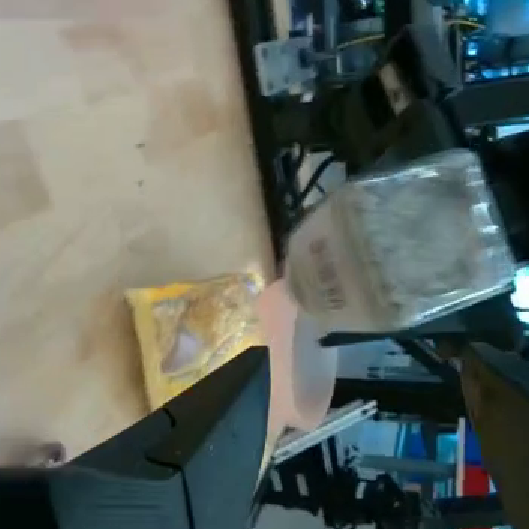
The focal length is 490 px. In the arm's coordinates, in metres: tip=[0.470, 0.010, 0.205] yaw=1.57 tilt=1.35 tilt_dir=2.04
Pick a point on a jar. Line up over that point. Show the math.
Jar: at (411, 246)
Going straight down, the gripper lands: left of the picture
Offset right in the picture: about 0.045 m
Offset up in the picture: about 0.033 m
Picture right, in the arm's axes = (cos(yaw), sin(yaw)) = (cos(1.57), sin(1.57)) = (0.001, 1.000)
Picture up, in the arm's axes = (-sin(yaw), cos(yaw)) = (-1.000, 0.001)
Move = offset right * picture right + offset up * picture up = 0.045 * (0.001, 1.000) + 0.033 * (-1.000, 0.001) = (-0.033, 0.045) m
New position = tip + move = (0.470, 0.010) + (-0.033, 0.045) = (0.437, 0.055) m
Length of the move = sqrt((-0.033)^2 + 0.045^2) = 0.056 m
Lined up before the move (within 0.02 m)? 0.056 >= 0.02, so no
